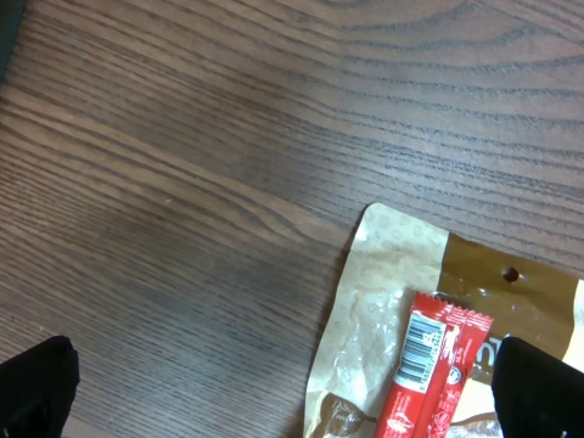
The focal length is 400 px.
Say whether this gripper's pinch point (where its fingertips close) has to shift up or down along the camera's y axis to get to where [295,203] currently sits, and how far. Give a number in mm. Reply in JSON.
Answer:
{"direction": "up", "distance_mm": 42}

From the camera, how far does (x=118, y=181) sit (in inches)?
7.95

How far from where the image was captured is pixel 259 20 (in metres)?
0.19

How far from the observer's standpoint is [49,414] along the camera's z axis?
0.270ft

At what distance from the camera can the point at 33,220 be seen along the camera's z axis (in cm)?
20.5

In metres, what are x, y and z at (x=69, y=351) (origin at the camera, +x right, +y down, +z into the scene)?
(-0.052, 0.031, 0.091)

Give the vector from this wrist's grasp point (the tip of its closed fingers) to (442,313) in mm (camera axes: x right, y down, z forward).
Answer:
(69, 7, 79)

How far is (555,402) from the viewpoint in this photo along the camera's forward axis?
0.231 feet

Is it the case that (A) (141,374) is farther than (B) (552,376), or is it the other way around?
(A) (141,374)

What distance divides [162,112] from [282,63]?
65 mm

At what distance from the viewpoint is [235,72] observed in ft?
0.64

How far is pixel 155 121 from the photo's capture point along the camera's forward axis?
198mm

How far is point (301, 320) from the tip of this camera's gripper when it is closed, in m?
0.12

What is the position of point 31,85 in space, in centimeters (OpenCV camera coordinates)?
(-13.4, -6.8, 19.7)

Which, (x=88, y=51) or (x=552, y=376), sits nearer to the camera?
(x=552, y=376)

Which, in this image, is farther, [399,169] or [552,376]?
[399,169]

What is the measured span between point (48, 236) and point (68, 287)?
3.0 centimetres

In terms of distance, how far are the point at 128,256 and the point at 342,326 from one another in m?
0.12

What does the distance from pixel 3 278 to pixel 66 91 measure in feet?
0.35

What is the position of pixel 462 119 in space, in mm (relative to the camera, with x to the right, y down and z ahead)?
(83, -48, 194)

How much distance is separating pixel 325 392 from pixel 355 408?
0.02 metres

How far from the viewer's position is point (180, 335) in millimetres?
211

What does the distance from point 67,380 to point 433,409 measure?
0.493 feet

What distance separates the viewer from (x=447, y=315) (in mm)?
173

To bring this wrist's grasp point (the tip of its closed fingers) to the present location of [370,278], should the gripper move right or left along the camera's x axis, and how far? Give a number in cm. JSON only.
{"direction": "right", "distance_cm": 4.2}
